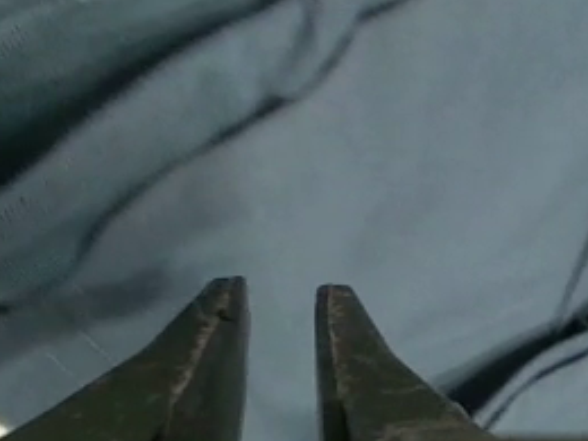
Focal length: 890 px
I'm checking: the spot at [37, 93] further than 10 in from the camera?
No
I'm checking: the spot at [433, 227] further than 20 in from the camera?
No
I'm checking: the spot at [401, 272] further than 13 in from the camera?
No
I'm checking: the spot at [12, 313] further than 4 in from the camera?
Yes
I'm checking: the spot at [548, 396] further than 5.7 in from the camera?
Yes
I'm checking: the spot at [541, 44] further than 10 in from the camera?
No
